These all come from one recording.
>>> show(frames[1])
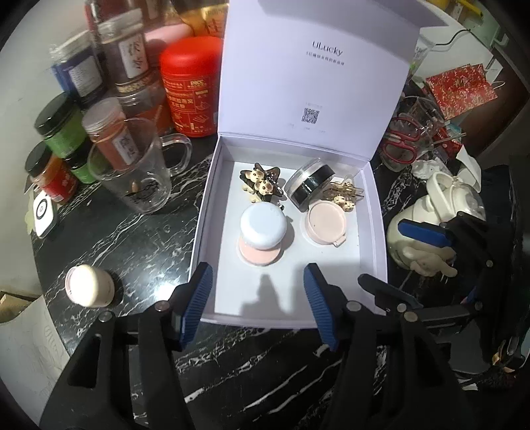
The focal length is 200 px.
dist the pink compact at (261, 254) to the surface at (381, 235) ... 14.6 centimetres
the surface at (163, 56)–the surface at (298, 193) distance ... 23.3 centimetres
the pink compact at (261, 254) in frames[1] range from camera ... 21.5 centimetres
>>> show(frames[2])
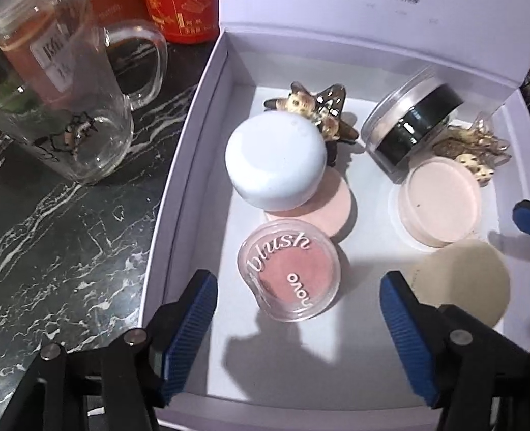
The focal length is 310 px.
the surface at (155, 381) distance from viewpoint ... 6.8 centimetres
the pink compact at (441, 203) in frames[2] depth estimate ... 15.6 centimetres
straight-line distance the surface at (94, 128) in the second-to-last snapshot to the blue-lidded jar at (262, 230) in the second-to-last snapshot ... 22.6 centimetres
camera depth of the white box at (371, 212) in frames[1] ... 23.8 centimetres
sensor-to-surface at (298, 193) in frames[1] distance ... 22.9 centimetres
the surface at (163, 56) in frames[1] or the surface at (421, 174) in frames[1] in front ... the surface at (163, 56) in frames[1]
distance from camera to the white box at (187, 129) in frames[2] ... 13.9 centimetres
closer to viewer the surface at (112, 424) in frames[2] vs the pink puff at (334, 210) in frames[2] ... the surface at (112, 424) in frames[2]
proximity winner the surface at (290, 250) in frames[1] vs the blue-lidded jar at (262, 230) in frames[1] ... the blue-lidded jar at (262, 230) in frames[1]
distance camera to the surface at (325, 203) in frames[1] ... 25.1 centimetres
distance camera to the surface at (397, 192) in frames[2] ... 17.4 centimetres
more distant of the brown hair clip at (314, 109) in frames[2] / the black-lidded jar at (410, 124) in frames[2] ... the brown hair clip
